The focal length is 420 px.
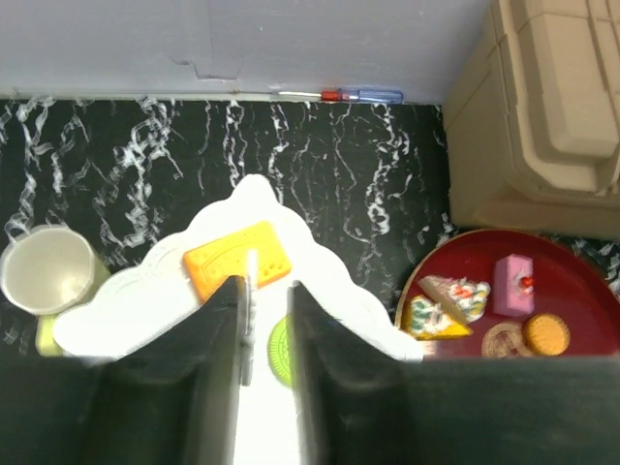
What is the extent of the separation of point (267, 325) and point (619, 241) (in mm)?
576

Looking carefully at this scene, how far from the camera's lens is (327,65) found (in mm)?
584

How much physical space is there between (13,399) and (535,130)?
1.442 feet

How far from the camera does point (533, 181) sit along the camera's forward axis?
0.399 m

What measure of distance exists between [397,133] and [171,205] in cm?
33.0

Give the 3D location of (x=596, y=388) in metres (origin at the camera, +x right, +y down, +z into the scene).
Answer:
(0.022, 0.012, 0.034)

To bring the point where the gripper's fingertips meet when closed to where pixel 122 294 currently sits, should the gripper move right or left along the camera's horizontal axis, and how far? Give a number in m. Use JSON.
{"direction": "left", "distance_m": 0.087}

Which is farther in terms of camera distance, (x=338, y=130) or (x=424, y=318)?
(x=338, y=130)

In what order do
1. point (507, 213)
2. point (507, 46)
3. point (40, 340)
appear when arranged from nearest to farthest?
1. point (40, 340)
2. point (507, 46)
3. point (507, 213)

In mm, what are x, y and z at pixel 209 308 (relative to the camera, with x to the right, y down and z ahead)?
(-27, 20, 110)

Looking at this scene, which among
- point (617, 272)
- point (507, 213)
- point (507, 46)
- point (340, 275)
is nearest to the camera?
point (340, 275)

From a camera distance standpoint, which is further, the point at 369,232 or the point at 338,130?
the point at 338,130

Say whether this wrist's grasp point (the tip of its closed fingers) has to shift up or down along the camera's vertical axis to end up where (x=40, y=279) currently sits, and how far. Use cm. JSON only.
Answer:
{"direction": "down", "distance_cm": 2.7}

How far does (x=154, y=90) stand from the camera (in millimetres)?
571

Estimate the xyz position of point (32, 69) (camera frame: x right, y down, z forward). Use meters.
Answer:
(-0.375, -0.221, 0.529)

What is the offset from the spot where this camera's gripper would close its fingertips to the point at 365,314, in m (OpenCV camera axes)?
(0.048, 0.028, 0.094)

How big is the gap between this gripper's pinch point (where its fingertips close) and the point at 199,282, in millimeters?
95

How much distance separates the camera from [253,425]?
0.707 ft

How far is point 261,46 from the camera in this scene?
0.547 m

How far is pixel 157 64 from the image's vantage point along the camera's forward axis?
551 millimetres

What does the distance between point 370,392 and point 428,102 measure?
652 mm

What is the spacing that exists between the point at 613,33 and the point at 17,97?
27.26 inches

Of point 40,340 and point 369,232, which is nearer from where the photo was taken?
point 40,340

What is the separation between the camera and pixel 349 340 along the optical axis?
0.092m

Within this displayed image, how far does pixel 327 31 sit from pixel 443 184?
9.97 inches

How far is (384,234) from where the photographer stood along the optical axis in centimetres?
55.1

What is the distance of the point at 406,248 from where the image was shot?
0.550 m
